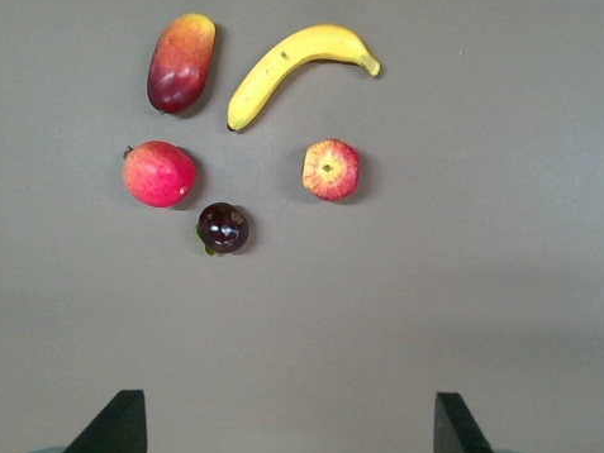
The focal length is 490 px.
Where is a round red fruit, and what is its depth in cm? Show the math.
Location: (157, 170)
Endpoints: (123, 173), (195, 173)
Apparent span = 195 - 123 = 72 px
Physical span ≈ 8.1 cm
Depth = focal length · physical span / apparent span = 490 · 8.1 / 72 = 55.1 cm
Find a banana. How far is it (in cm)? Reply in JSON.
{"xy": [320, 42], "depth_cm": 56.2}
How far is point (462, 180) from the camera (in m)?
0.59
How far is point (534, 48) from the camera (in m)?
0.58
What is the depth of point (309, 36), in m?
0.56
